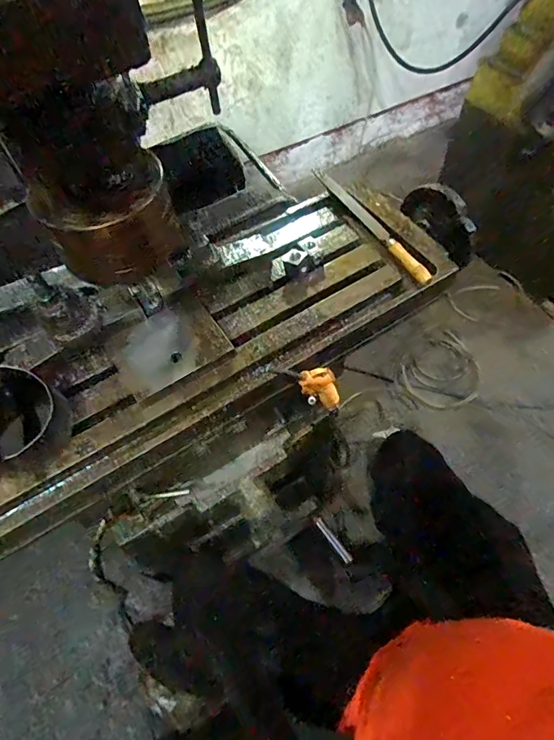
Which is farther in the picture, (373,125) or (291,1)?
(373,125)

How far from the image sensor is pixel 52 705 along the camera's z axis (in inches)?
41.15

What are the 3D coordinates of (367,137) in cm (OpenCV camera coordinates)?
(44.1, -113.7, 209.1)

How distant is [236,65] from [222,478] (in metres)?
1.516

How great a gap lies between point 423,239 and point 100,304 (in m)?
0.452

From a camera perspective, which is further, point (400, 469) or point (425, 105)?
point (425, 105)

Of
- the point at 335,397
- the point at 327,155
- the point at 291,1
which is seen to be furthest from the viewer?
the point at 327,155

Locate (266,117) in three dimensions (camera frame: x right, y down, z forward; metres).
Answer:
(-0.041, -1.003, 1.704)

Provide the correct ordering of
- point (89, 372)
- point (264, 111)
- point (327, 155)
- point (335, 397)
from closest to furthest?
point (89, 372) → point (335, 397) → point (264, 111) → point (327, 155)

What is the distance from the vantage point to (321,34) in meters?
1.577

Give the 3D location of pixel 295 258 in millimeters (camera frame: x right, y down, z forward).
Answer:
(25, -150, 574)

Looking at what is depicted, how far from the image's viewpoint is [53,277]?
1.541ft

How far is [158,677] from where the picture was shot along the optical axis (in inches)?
35.31

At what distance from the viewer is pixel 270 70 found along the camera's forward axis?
62.78 inches

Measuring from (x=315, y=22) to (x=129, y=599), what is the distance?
1928 mm

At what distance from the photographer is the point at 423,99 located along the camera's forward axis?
217.2cm

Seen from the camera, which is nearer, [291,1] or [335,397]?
[335,397]

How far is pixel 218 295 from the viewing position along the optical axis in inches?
22.55

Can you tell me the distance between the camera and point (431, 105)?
2.207m

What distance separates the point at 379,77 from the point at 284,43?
0.532 metres

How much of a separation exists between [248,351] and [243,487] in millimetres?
212

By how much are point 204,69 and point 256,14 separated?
1421mm

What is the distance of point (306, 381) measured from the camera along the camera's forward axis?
20.62 inches
